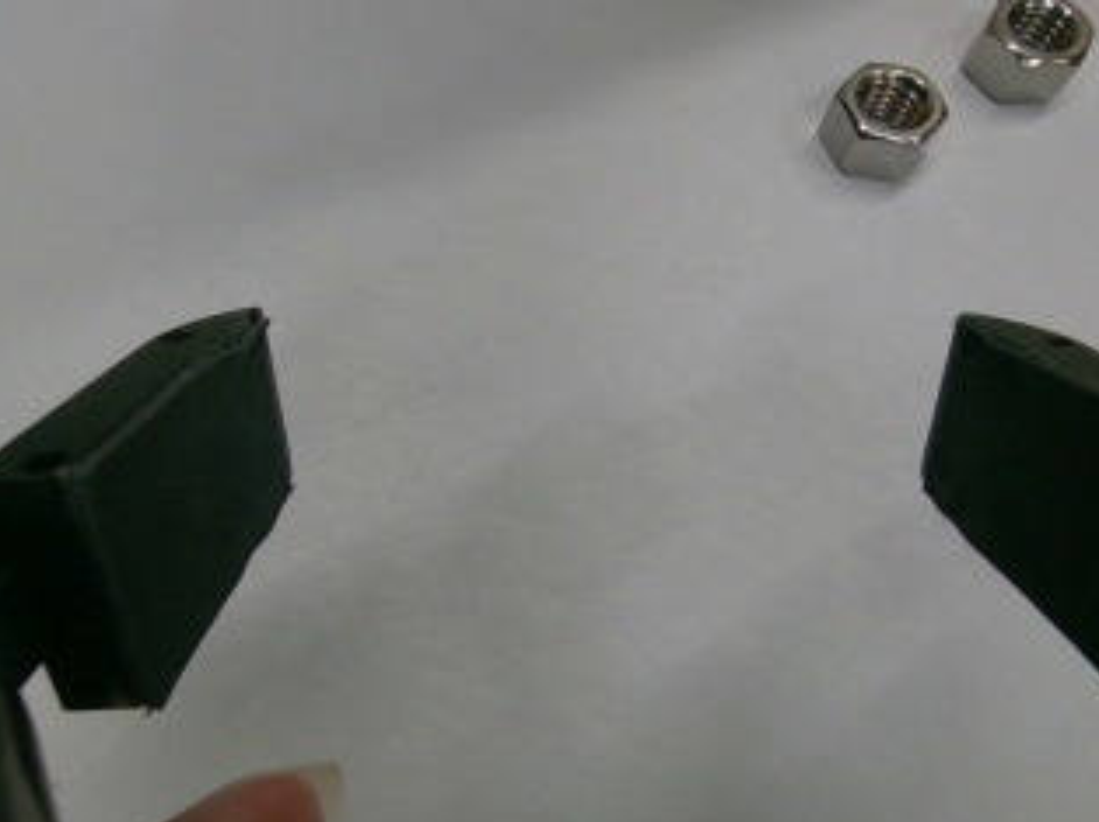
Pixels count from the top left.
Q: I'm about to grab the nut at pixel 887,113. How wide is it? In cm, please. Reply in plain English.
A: The real width of the nut at pixel 887,113 is roughly 2.1 centimeters.
